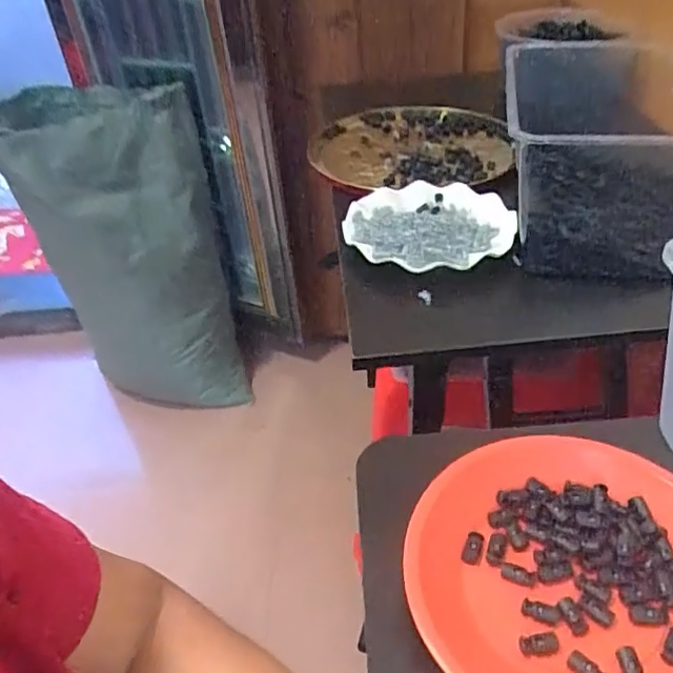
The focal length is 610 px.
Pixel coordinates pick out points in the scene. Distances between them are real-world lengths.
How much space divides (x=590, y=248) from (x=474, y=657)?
43.9cm

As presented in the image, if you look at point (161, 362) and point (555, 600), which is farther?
point (161, 362)

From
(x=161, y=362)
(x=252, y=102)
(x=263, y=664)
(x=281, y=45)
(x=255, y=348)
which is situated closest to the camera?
(x=263, y=664)

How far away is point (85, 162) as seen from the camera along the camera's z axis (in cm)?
125.3

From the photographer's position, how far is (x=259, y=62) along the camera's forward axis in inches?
46.52

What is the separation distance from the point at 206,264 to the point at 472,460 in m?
1.211

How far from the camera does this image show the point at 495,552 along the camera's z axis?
372 millimetres

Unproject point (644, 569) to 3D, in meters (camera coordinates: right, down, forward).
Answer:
(0.186, 0.141, 0.354)

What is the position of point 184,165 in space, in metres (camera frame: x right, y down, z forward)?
(-0.322, -0.361, 1.357)

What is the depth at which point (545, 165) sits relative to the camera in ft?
2.381

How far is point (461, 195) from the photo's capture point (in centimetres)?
72.3

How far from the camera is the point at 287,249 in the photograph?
1.630 metres

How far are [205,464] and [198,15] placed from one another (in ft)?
3.687

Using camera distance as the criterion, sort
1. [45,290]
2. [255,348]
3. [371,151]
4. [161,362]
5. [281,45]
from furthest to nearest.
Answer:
1. [45,290]
2. [255,348]
3. [161,362]
4. [281,45]
5. [371,151]

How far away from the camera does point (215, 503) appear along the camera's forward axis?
1772 millimetres

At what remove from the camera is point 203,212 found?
4.805 feet

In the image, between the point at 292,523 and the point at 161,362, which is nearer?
the point at 161,362

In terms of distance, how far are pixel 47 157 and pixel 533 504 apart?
116.4 centimetres

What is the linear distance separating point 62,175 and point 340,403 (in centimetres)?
87.6

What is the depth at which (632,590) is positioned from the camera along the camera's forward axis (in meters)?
0.345

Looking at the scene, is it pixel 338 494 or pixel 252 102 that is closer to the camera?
pixel 252 102

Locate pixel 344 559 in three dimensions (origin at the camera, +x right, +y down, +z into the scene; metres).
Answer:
(0.023, 0.643, 1.727)

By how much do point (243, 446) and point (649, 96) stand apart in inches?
50.88
